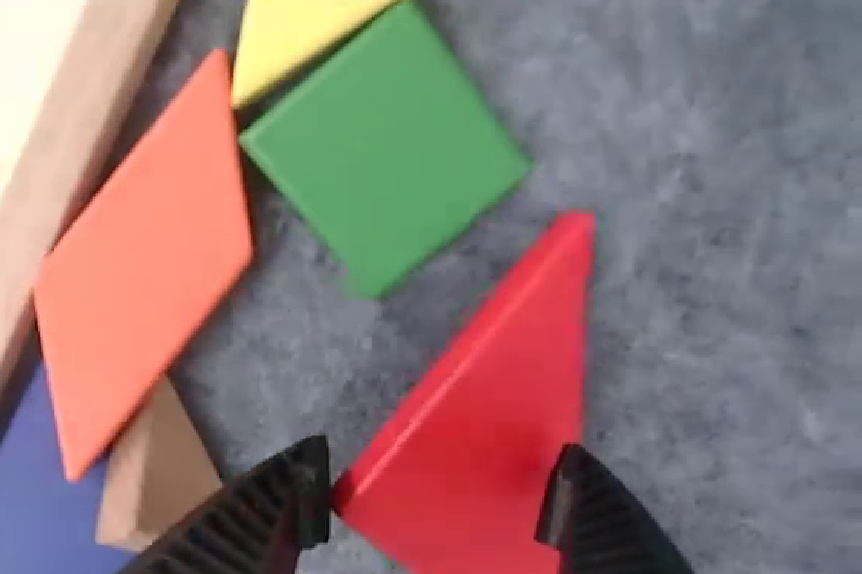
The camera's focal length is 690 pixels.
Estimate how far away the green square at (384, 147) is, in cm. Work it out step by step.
Real size ~ 3.5 cm
Edge pixels: (322, 66), (453, 236)
Apparent size = sqrt((453 - 322)**2 + (236 - 66)**2) = 215 px
Distance = focal length * real size / apparent size = 690 * 3.5 / 215 = 11.2 cm
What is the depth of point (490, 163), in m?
0.117
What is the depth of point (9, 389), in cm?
13.2
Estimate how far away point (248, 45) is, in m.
0.111
